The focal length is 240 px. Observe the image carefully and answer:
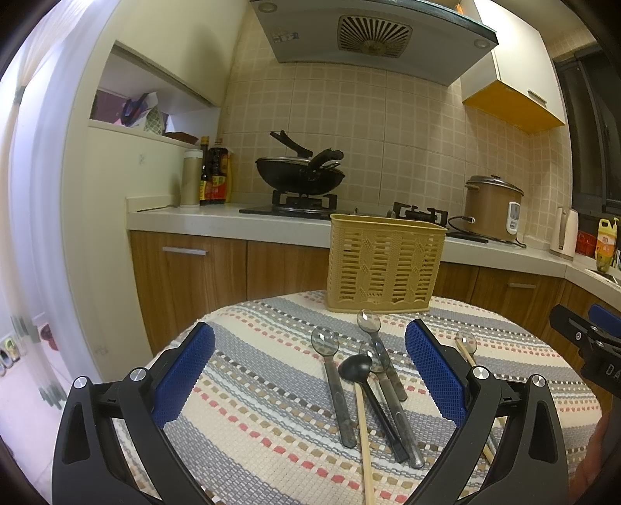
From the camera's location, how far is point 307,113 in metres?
0.98

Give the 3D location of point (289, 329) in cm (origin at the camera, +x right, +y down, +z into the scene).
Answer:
(-2.9, 9.9, 31.6)

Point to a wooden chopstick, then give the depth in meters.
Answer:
(365,447), 0.141 meters

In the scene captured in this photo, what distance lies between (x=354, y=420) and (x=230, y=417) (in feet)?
0.36

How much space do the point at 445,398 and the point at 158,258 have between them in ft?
2.29

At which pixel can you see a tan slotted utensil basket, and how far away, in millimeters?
[385,263], 346 millimeters

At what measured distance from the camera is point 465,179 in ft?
3.22

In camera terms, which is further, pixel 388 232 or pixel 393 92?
pixel 393 92

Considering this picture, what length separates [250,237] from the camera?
526mm

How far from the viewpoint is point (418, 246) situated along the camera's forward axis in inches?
13.34

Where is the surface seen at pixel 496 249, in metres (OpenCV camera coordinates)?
(0.497, -0.021, 0.493)

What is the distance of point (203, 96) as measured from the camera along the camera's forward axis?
0.81m

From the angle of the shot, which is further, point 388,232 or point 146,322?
point 146,322

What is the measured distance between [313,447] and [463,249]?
0.53 metres

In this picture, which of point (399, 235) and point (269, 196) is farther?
point (269, 196)

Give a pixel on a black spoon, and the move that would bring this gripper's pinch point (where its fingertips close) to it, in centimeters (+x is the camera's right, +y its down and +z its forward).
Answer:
(365, 382), offset (5.6, 9.3, 8.5)

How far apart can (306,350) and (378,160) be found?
978 millimetres

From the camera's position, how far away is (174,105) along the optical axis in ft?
2.77

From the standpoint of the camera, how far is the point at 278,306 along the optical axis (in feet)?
1.22

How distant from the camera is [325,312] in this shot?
0.37 m
